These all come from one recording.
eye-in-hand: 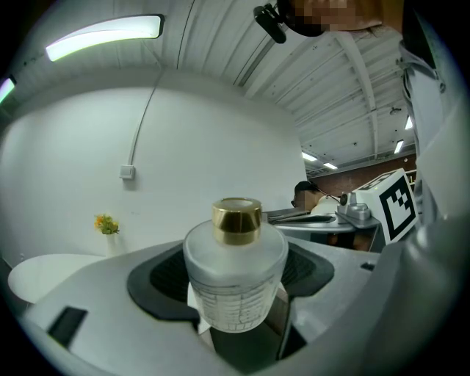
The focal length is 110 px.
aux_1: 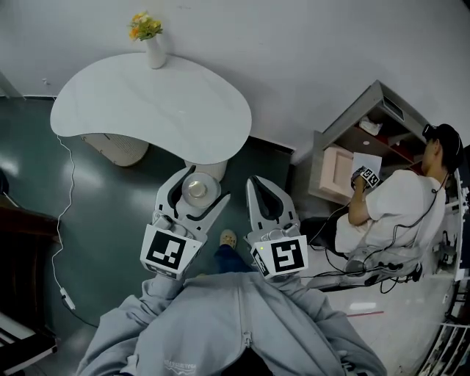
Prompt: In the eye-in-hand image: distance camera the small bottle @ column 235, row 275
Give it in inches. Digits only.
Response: 2.5

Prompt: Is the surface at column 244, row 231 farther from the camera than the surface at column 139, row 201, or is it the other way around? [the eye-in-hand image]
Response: surface at column 139, row 201

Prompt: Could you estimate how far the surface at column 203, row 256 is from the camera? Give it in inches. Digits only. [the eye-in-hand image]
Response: 3.0

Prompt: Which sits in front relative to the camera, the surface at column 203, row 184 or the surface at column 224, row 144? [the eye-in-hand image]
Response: surface at column 203, row 184

